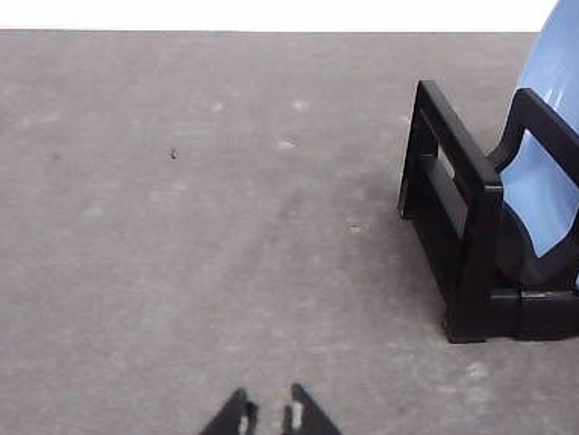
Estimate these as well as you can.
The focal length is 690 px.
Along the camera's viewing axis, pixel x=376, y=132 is 50.6 cm out.
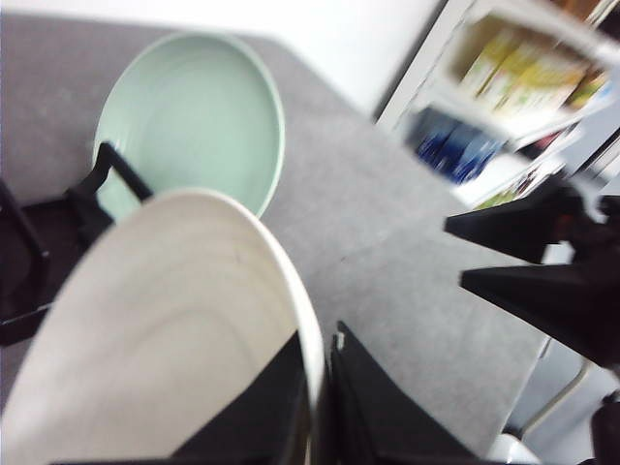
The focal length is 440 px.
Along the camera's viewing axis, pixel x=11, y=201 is 29.8 cm out.
